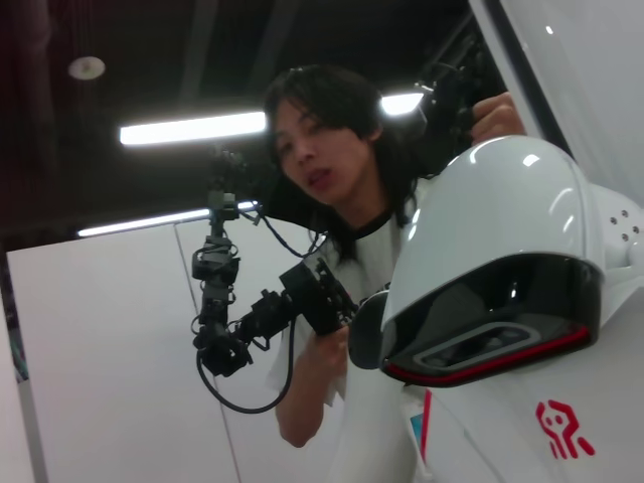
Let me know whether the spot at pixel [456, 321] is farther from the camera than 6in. Yes
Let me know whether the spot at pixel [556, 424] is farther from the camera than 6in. Yes
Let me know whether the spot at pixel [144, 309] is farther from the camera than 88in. No
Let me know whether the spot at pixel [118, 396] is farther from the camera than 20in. Yes
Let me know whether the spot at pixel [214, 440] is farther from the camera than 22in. Yes
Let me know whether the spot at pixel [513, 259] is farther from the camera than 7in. Yes
